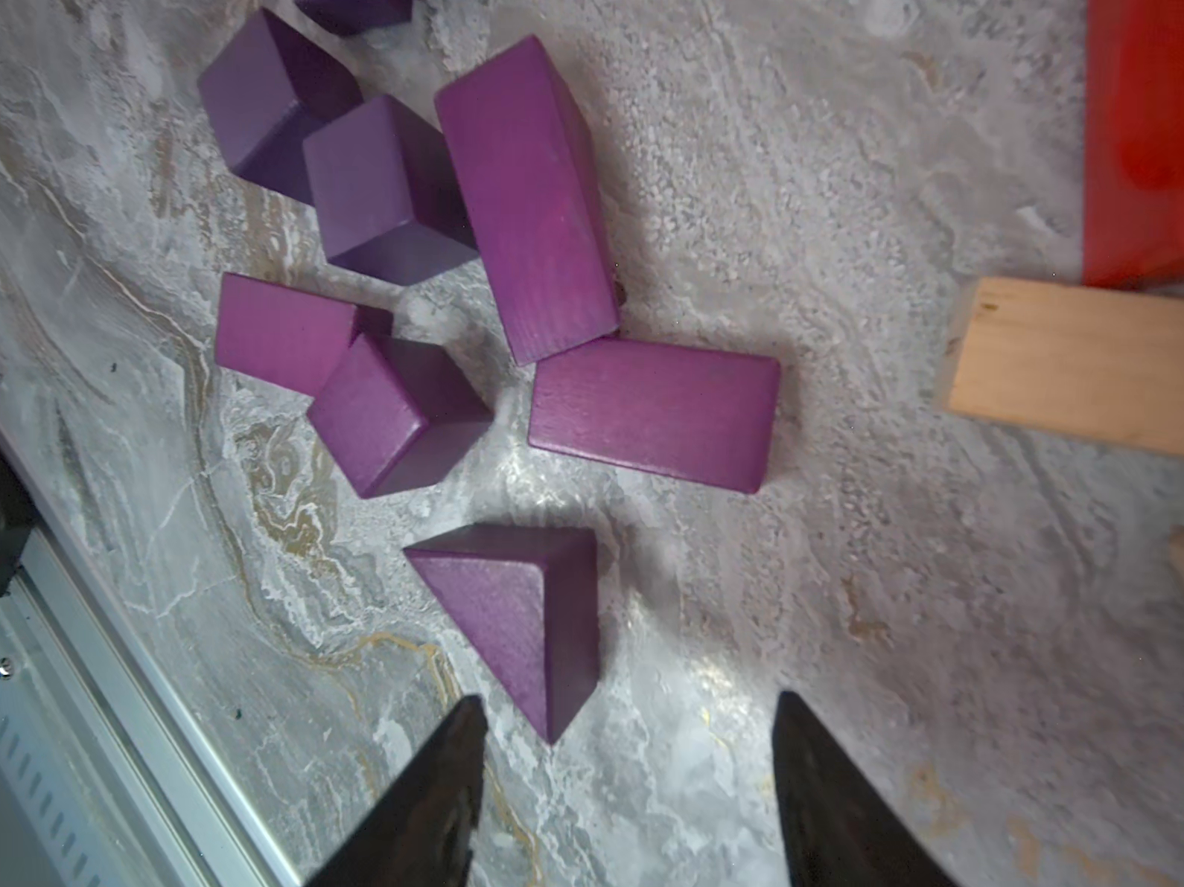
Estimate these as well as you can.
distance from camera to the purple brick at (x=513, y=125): 11.6 centimetres
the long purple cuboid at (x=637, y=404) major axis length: 5.8 centimetres
